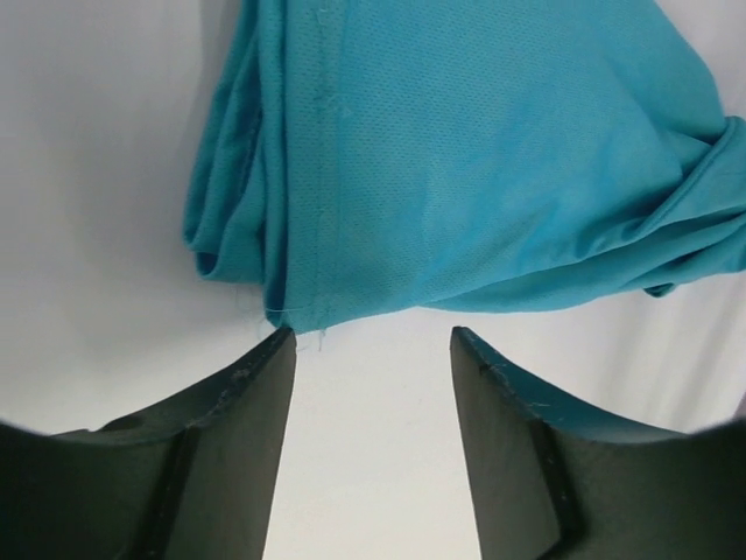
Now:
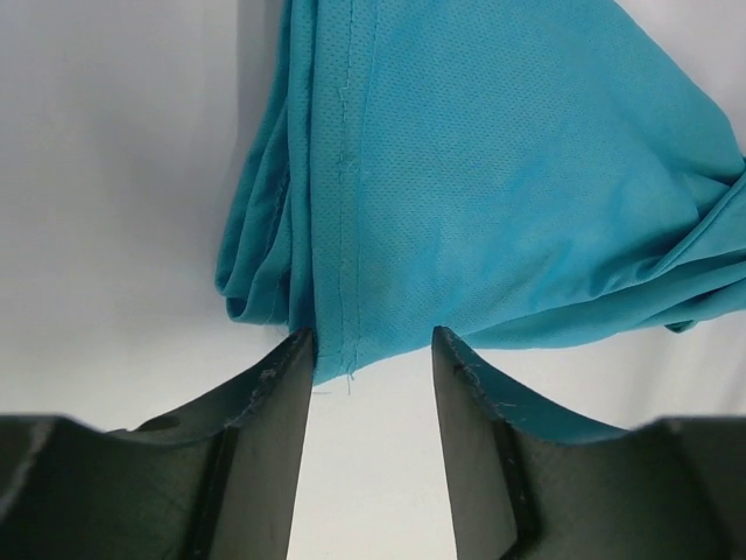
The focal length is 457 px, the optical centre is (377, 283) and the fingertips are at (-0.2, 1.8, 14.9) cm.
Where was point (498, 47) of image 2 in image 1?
out of view
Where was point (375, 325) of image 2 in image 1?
[352, 281]
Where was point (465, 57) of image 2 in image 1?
out of view
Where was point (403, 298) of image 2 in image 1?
[387, 255]
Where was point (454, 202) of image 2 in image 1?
[441, 150]
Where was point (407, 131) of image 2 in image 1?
[390, 68]
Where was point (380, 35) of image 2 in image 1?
out of view
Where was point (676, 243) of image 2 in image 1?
[660, 203]
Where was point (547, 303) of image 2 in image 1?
[533, 265]
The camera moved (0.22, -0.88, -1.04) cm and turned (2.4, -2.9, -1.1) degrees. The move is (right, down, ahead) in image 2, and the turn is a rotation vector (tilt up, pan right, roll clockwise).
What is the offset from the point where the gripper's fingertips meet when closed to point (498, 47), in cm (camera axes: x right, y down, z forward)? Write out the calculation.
Same point in image 1: out of view, so can't triangulate
Depth by eye ≈ 15.7 cm
Right of the camera = (x - centre x) * depth / focal length = (498 - 377) * 15.7 / 457 = 4.2 cm
Down from the camera = (y - centre y) * depth / focal length = (47 - 283) * 15.7 / 457 = -8.1 cm
From the fingertips = (right, down, depth) - fingertips = (4.2, -8.1, 15.7) - (-0.2, 1.8, 14.9) = (4.4, -9.9, 0.8) cm
Between the fingers? no
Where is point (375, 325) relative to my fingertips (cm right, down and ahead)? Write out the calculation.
Same point in image 1: (352, 281)
Lens distortion: small
Corrected for the turn = (352, 281) rotated by (-2.4, 2.9, 1.1) degrees = (375, 300)
Shift in y = 300 - 325 = -25 px
Pixels from centre = 300 - 283 = 17 px
Depth = (focal length * move down - pixels from centre * move ahead) / shift = (457 * (-0.88) - 17 * (-1.04)) / (-25) = (-402.16 - (-17.68)) / (-25) = -384.48 / (-25) = 15.4 cm
Right of the camera = (x - centre x) * depth / focal length = (375 - 377) * 15.4 / 457 = -0.1 cm
Down from the camera = (y - centre y) * depth / focal length = (325 - 283) * 15.4 / 457 = 1.4 cm
From the fingertips = (right, down, depth) - fingertips = (-0.1, 1.4, 15.4) - (-0.2, 1.8, 14.9) = (0.1, -0.4, 0.5) cm
Between the fingers? maybe
